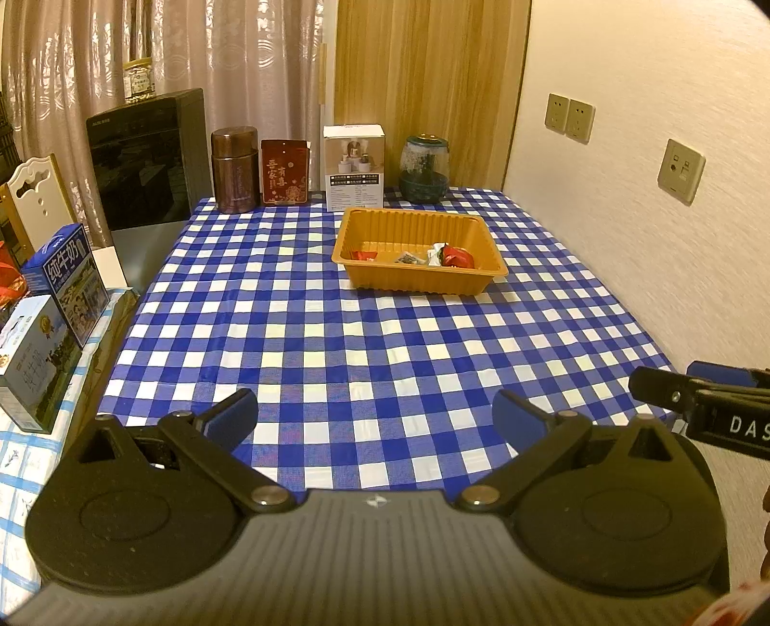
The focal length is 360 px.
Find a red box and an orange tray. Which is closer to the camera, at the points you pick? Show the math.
Red box: at (284, 173), depth ≈ 76.2 cm
Orange tray: at (419, 284), depth ≈ 56.1 cm
Depths: 56.1 < 76.2
Closer to the camera: orange tray
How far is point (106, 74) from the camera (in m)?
1.079
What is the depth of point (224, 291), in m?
0.546
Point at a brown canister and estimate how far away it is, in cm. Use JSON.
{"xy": [235, 169], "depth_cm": 71.5}
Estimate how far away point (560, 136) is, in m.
0.694
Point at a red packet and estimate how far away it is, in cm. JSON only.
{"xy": [456, 255], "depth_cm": 61.6}
